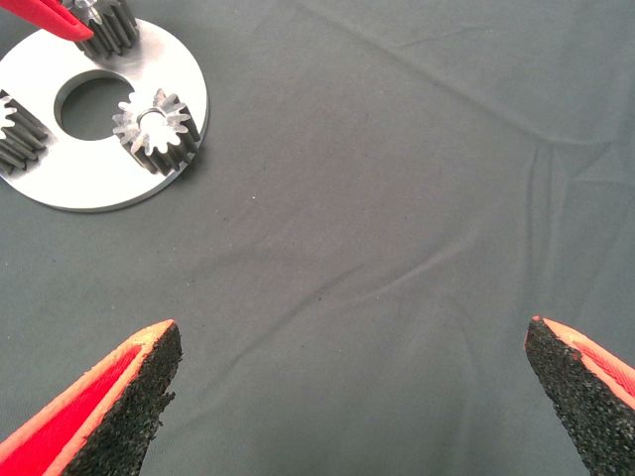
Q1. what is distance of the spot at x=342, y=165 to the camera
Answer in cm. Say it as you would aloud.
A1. twenty-four centimetres

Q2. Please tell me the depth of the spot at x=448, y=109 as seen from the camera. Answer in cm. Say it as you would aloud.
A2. twenty-six centimetres

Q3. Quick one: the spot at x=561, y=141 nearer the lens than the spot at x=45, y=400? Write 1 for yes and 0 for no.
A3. 0

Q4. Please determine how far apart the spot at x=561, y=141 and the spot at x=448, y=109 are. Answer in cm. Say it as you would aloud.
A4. eight centimetres

